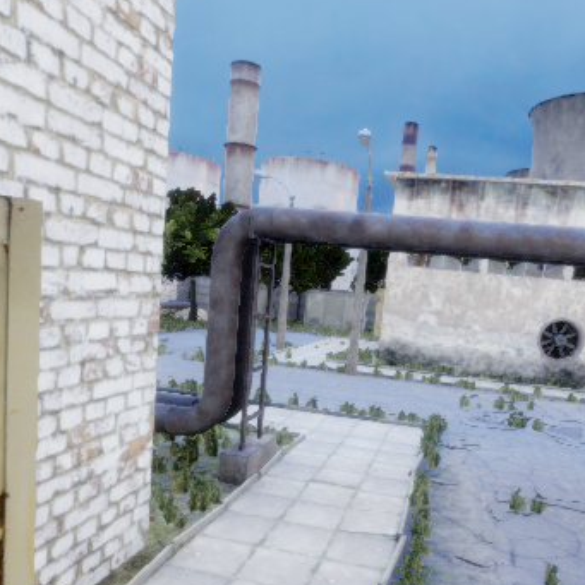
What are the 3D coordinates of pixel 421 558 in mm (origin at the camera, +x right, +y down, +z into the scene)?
(1875, 3871, 7400)

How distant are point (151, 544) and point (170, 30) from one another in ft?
23.2

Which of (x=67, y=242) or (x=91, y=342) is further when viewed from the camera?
(x=91, y=342)

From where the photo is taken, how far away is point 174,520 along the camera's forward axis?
8673mm

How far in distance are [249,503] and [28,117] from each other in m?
6.98

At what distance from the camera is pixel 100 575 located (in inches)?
269

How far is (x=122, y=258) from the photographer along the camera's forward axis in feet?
22.9

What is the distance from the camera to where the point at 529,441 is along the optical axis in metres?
15.3

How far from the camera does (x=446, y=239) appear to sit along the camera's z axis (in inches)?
374

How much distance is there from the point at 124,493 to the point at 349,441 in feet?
25.8

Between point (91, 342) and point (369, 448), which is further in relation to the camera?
point (369, 448)

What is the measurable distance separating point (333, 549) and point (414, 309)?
21619 millimetres

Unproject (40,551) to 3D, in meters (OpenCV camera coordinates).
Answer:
(-2.67, 2.80, 5.82)

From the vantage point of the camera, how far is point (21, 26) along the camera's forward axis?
5.40 m

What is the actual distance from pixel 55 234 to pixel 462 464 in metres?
10.6

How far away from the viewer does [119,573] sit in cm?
708

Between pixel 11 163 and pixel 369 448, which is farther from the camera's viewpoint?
pixel 369 448

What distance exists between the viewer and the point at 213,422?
10.9m

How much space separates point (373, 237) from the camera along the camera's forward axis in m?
9.90

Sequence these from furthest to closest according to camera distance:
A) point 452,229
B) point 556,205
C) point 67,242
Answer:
point 556,205 > point 452,229 > point 67,242

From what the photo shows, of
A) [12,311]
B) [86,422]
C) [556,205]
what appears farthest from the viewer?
[556,205]

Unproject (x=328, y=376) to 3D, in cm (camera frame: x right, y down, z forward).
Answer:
(171, 390, 2435)

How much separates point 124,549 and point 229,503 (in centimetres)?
248
